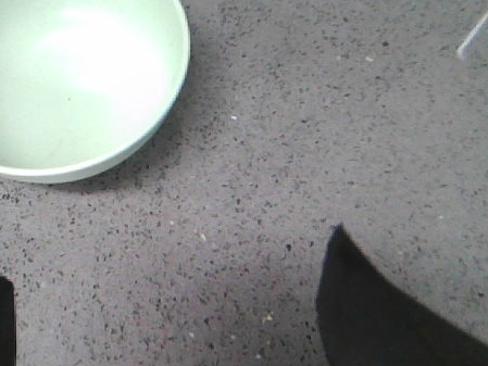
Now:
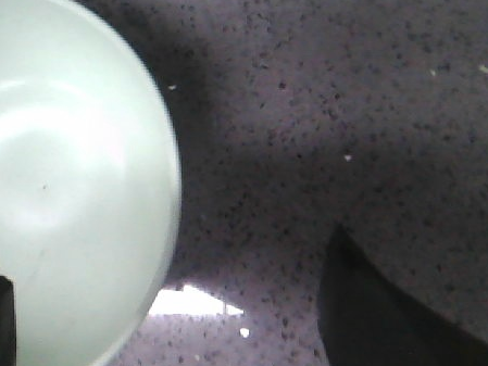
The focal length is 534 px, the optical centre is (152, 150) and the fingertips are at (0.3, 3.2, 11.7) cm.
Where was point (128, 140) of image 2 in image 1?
[147, 71]
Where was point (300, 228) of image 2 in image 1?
[252, 141]
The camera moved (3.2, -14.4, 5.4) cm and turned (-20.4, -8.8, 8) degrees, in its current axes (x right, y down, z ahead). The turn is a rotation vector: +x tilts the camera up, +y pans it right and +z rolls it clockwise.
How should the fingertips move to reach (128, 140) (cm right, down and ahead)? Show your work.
Same point in image 1: (147, 71)
Lens distortion: small
With the camera's turn undone = (147, 71) rotated by (20.4, 8.8, -8) degrees = (208, -150)
Disparity in y = -150 - 140 = -290 px
Pixels from centre = -150 - 150 = -300 px
Depth = (focal length * move down - pixels from centre * move ahead) / disparity = (534 * (-14.4) - (-300) * 5.4) / (-290) = (-7689.6 - (-1620)) / (-290) = -6069.6 / (-290) = 20.9 cm
Right of the camera = (x - centre x) * depth / focal length = (128 - 152) * 20.9 / 534 = -0.9 cm
Down from the camera = (y - centre y) * depth / focal length = (140 - 150) * 20.9 / 534 = -0.4 cm
Offset = (right, down, depth) - fingertips = (-0.9, -0.4, 20.9) - (0.3, 3.2, 11.7) = (-1.2, -3.6, 9.2) cm
Between the fingers? no
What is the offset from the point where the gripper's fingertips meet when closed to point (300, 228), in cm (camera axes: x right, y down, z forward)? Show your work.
Same point in image 1: (252, 141)
Lens distortion: small
With the camera's turn undone = (252, 141) rotated by (20.4, 8.8, -8) degrees = (336, -86)
Disparity in y = -86 - 228 = -314 px
Pixels from centre = -86 - 150 = -236 px
Depth = (focal length * move down - pixels from centre * move ahead) / disparity = (534 * (-14.4) - (-236) * 5.4) / (-314) = (-7689.6 - (-1274.4)) / (-314) = -6415.2 / (-314) = 20.4 cm
Right of the camera = (x - centre x) * depth / focal length = (300 - 152) * 20.4 / 534 = 5.7 cm
Down from the camera = (y - centre y) * depth / focal length = (228 - 150) * 20.4 / 534 = 3.0 cm
Offset = (right, down, depth) - fingertips = (5.7, 3.0, 20.4) - (0.3, 3.2, 11.7) = (5.4, -0.2, 8.7) cm
Between the fingers? no
